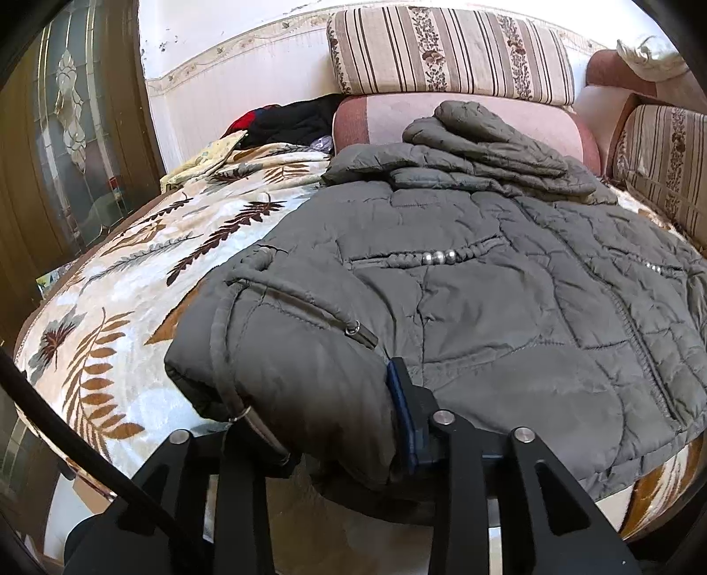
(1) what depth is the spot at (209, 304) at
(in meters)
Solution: Roughly 0.091 m.
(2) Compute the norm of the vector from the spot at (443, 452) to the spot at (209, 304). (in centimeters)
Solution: Just about 9.1 cm.
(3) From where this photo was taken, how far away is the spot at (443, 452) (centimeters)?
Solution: The spot at (443, 452) sits about 6.2 cm away.
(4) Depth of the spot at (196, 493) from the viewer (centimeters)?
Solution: The camera is 5.0 cm from the spot at (196, 493).
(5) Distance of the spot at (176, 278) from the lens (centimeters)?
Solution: Close to 25.1 cm.
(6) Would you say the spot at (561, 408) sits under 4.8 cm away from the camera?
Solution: No.
